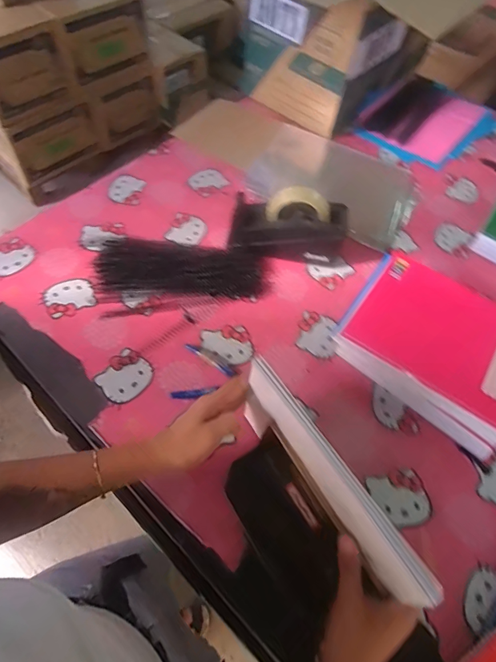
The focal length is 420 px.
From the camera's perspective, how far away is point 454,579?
56.5 cm

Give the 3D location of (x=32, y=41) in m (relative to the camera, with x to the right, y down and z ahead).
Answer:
(-0.831, -1.112, 1.509)

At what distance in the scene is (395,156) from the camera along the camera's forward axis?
38.39 inches

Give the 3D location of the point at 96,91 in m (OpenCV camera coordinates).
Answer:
(-0.689, -1.088, 1.804)

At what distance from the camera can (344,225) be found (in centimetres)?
73.1

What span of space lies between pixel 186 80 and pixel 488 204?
5.780ft

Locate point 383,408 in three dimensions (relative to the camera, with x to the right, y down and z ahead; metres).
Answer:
(0.205, 0.114, 0.657)

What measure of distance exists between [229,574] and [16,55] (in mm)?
1864

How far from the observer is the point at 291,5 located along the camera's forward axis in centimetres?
83.4

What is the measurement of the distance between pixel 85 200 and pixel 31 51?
48.10 inches

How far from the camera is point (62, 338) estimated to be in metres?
0.66

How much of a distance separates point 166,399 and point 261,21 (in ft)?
2.75

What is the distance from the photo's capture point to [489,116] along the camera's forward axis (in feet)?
3.53

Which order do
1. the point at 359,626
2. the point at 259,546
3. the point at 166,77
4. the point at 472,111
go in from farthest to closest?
the point at 166,77, the point at 472,111, the point at 259,546, the point at 359,626

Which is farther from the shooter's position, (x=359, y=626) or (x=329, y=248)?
(x=329, y=248)

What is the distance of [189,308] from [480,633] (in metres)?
0.57

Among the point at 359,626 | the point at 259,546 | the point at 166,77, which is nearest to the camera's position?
the point at 359,626

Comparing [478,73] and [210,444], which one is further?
[478,73]

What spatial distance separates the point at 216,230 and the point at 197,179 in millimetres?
164

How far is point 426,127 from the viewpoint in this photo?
40.47 inches

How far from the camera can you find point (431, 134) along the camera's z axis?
3.336 feet

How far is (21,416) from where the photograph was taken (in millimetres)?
1596

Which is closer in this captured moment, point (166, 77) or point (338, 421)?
point (338, 421)
